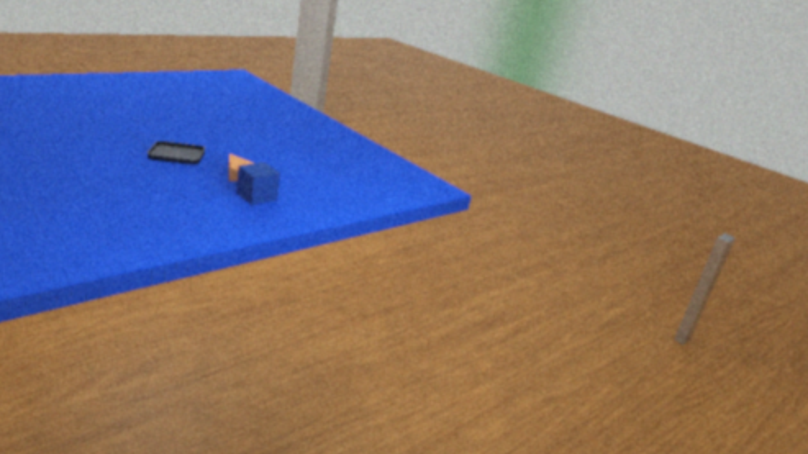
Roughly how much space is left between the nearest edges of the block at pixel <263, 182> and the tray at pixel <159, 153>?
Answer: 12.3 cm
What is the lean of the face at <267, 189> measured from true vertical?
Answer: 0°
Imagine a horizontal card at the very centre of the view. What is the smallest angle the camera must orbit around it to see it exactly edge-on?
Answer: 26°
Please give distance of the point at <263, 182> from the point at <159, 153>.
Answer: 24.3 cm
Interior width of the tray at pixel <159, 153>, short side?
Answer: 6.6 cm
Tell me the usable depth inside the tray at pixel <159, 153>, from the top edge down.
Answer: 0.8 cm
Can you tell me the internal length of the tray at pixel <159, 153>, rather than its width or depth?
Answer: 8.3 cm
